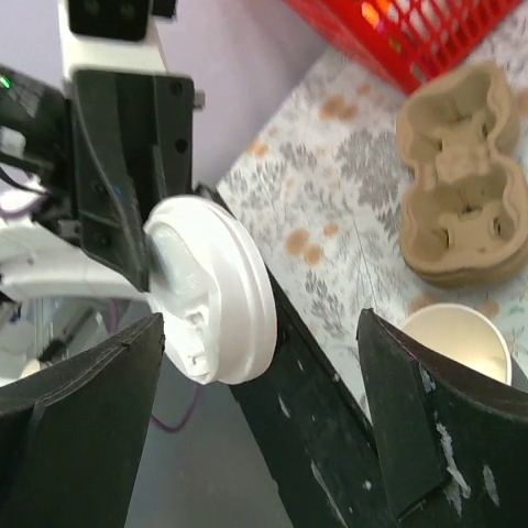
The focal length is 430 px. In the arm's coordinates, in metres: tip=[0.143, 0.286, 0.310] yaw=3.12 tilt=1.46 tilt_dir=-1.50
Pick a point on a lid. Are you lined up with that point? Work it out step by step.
Lid: at (211, 292)
Spot straight below the gripper: (517, 441)
Error right in the image ≈ -0.021 m
Error up in the image ≈ 0.019 m
Image right, in the arm's axes = (cos(yaw), sin(yaw)) = (cos(3.12), sin(3.12)) = (-1.000, 0.022)
Image up, in the arm's axes = (-sin(yaw), cos(yaw)) = (-0.022, -1.000)
Move = error right · image right + error up · image up = -0.021 · (-1.000, 0.022) + 0.019 · (-0.022, -1.000) = (0.021, -0.019) m
Target = tip + move = (0.143, 0.286) + (0.021, -0.019) = (0.164, 0.267) m
Length of the move = √(0.021² + (-0.019)²) = 0.028 m
Lined up (within 0.02 m)? 0.028 ≥ 0.02, so no
